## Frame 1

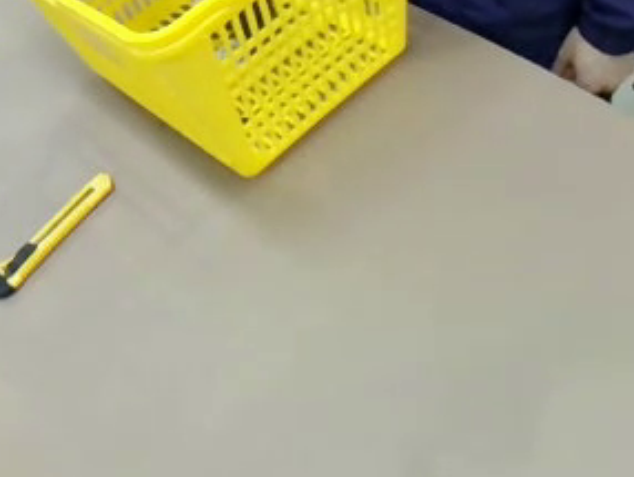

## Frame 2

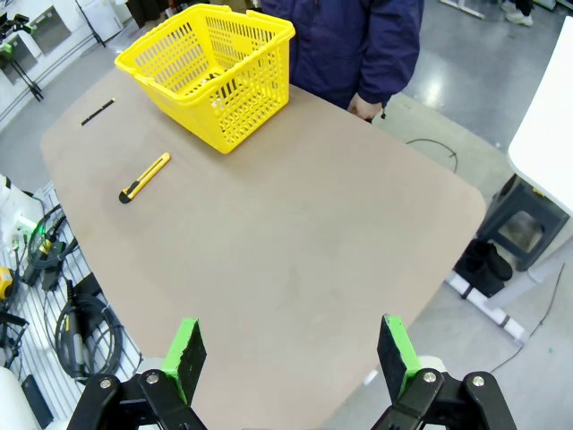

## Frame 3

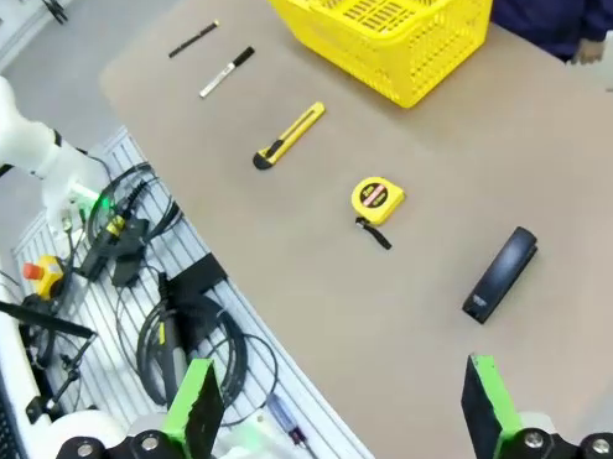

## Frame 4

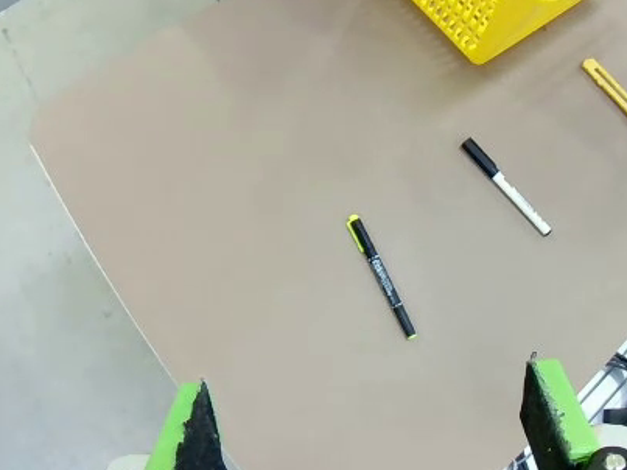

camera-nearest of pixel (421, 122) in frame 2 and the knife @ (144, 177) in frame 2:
The knife @ (144, 177) in frame 2
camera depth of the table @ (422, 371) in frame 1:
522 mm
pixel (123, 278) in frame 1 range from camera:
640 mm
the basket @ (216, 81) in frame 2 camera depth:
459 mm
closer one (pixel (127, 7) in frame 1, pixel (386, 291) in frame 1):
Pixel (386, 291) in frame 1
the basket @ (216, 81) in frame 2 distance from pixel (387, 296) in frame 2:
414 mm
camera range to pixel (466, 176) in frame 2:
1544 mm
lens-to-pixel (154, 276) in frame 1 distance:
631 mm
